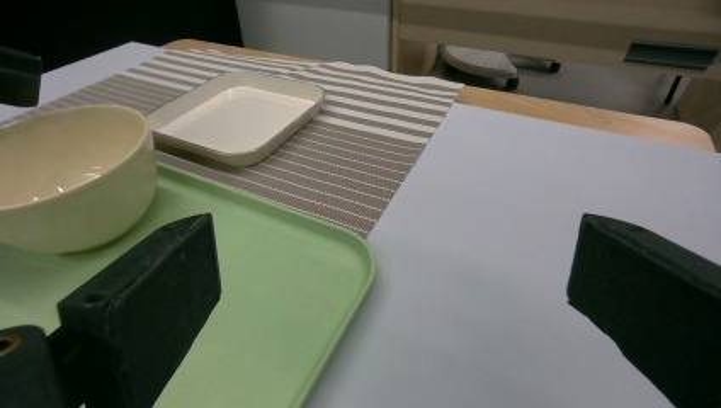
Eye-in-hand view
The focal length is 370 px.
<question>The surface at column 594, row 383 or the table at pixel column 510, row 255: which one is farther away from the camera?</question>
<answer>the table at pixel column 510, row 255</answer>
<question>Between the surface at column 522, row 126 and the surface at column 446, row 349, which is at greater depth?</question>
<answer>the surface at column 522, row 126</answer>
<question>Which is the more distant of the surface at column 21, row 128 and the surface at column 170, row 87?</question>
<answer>the surface at column 170, row 87</answer>
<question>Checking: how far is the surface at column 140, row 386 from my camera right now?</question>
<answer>6.3 centimeters</answer>
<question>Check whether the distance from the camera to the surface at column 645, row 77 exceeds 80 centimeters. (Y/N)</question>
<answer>Y</answer>
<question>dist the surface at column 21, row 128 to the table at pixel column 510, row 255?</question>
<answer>36.3 centimeters</answer>
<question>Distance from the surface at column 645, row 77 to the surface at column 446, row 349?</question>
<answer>225.0 centimeters</answer>
